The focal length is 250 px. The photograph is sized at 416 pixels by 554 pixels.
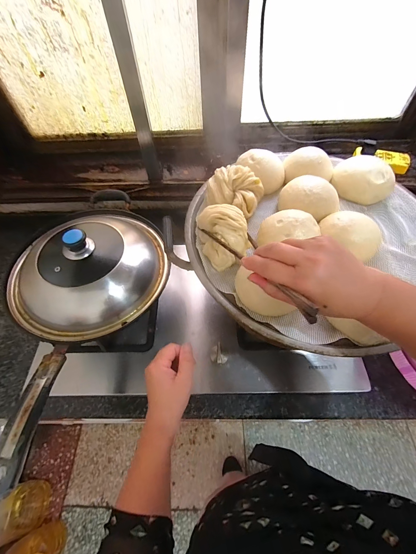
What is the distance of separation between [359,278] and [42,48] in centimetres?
76.7

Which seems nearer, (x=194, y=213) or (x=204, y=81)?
(x=194, y=213)

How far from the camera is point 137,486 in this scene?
11.09 inches

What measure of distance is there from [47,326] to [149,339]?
20.2 cm

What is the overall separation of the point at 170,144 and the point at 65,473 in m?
1.352

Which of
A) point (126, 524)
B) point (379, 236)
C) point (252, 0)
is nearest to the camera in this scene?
point (126, 524)

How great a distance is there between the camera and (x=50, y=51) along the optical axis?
1.772ft

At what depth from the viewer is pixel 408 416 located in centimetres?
48.3

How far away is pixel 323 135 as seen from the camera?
720 millimetres

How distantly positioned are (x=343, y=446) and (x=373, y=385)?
2.728 feet

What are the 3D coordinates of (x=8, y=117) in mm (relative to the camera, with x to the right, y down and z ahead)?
(-515, -413, 640)

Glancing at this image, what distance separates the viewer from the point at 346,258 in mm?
215

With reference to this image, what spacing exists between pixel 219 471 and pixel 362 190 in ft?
3.839

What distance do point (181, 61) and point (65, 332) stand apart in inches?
24.61

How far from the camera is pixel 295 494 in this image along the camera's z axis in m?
0.282

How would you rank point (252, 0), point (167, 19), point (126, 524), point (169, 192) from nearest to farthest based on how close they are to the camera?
1. point (126, 524)
2. point (252, 0)
3. point (167, 19)
4. point (169, 192)

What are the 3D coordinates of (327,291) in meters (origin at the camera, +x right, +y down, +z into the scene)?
(0.101, 0.012, 0.210)

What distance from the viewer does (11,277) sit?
0.482 metres

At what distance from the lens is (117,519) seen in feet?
0.876

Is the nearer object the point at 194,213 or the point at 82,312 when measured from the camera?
the point at 194,213

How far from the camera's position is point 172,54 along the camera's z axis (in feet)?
1.791

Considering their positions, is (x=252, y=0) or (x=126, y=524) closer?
(x=126, y=524)

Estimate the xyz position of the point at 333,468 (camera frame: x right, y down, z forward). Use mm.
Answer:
(534, 814, 1052)
